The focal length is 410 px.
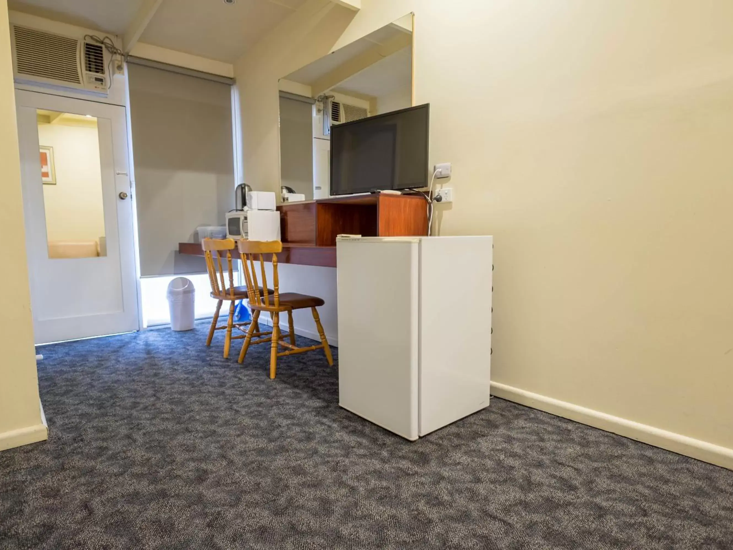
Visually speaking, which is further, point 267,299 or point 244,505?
point 267,299

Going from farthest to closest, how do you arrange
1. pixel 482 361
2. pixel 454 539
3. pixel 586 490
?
pixel 482 361, pixel 586 490, pixel 454 539

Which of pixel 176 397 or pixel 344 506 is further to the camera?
pixel 176 397

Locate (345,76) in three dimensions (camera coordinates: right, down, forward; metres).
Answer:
(-0.14, -1.29, 2.68)

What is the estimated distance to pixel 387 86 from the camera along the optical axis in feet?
7.86

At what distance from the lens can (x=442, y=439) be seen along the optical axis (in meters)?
1.62

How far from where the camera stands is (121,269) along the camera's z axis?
3.43 metres

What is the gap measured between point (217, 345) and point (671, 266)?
277 cm

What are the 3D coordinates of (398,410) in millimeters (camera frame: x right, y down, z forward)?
(126, 534, 1621)

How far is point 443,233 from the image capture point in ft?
7.27

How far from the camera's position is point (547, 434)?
5.43 feet

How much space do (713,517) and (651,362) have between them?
0.54m

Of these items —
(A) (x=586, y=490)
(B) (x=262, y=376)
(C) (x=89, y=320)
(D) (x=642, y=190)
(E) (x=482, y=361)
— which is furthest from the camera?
(C) (x=89, y=320)

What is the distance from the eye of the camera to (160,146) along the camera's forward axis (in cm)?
353

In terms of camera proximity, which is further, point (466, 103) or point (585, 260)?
point (466, 103)

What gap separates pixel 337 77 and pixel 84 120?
6.78ft

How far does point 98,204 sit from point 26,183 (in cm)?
45

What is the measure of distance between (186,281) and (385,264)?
8.49 ft

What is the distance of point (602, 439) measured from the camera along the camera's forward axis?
1.61m

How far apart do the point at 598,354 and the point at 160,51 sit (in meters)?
3.89

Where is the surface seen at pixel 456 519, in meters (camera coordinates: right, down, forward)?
(0.25, 0.68, 1.15)

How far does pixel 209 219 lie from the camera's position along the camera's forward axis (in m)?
3.85

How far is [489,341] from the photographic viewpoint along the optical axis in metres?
1.92
